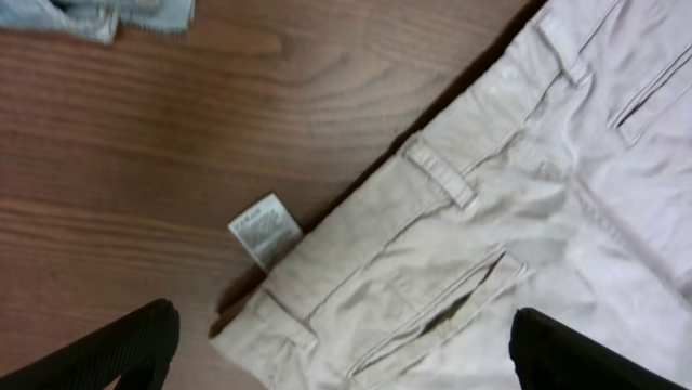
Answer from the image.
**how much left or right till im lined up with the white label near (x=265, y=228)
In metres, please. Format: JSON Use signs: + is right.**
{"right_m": -0.053}

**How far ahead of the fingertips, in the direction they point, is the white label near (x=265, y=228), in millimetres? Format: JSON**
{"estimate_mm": 125}

